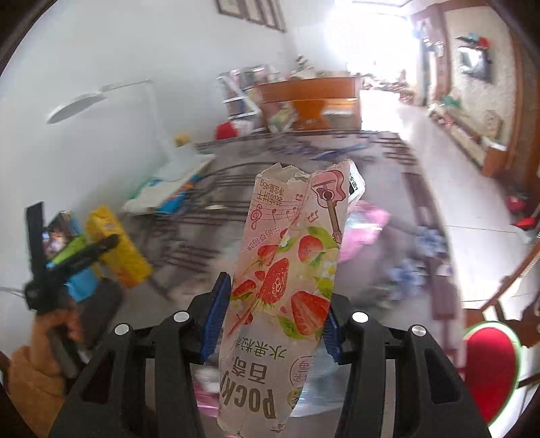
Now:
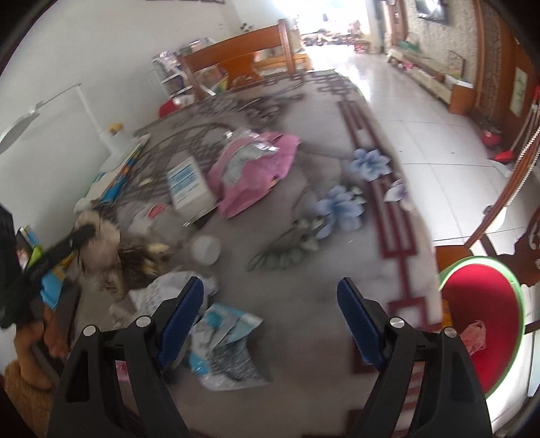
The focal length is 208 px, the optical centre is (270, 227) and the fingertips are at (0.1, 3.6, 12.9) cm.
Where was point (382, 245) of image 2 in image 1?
[433, 309]
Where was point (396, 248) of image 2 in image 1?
[443, 312]
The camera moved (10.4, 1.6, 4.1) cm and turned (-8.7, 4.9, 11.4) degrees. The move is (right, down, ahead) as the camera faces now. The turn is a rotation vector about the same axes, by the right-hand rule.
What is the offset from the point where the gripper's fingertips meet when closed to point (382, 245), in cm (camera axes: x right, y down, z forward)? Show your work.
In image 1: (433, 309)
Lens distortion: too large to triangulate
Estimated depth ≈ 18.8 cm
Right of the camera ≈ 11.3 cm
Down from the camera ≈ 1.8 cm
Offset = (right, down, depth) - fingertips = (11.3, 1.8, 18.8) - (0.1, 3.6, 12.9) = (11.2, -1.8, 5.9) cm
Between the fingers? no
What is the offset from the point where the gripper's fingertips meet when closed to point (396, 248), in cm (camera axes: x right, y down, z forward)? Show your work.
In image 1: (443, 312)
Lens distortion: too large to triangulate
Estimated depth ≈ 18.1 cm
Right of the camera ≈ 12.7 cm
Down from the camera ≈ 2.1 cm
Offset = (right, down, depth) - fingertips = (12.7, 2.1, 18.1) - (0.1, 3.6, 12.9) = (12.6, -1.5, 5.2) cm
Between the fingers? no
